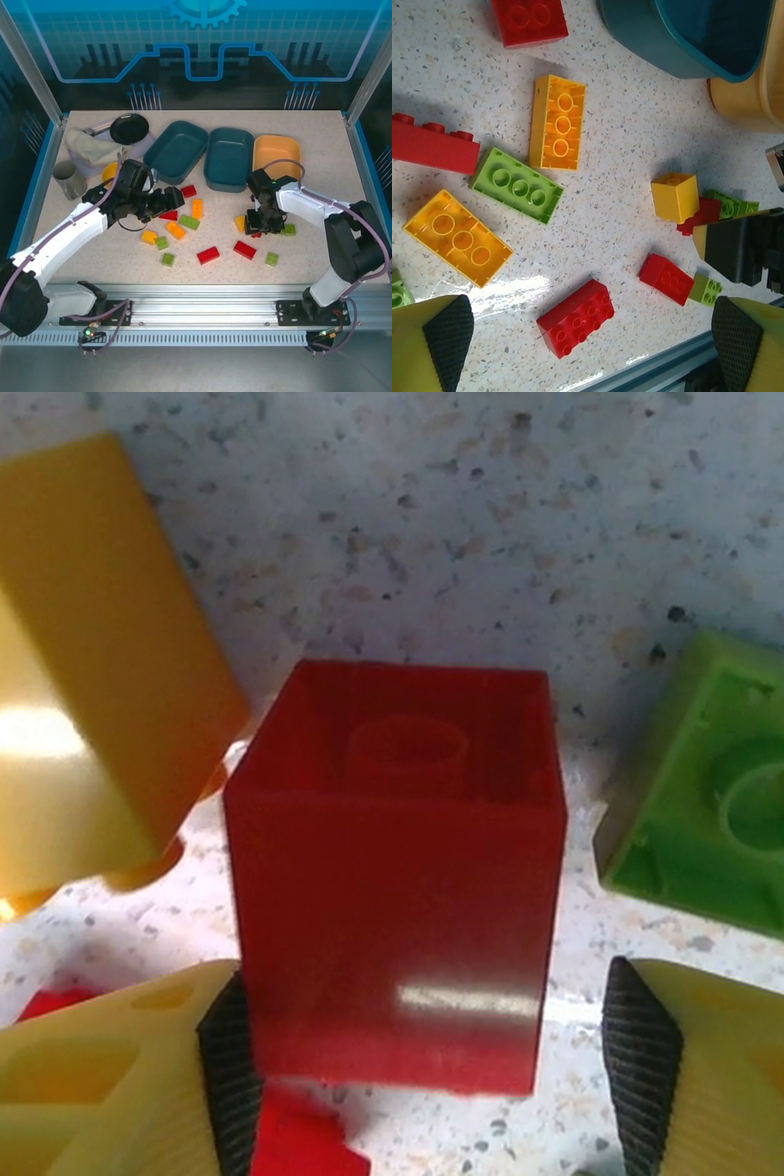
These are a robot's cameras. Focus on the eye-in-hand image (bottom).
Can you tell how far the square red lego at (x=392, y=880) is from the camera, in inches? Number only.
2.9

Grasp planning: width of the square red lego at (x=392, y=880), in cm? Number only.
3.1

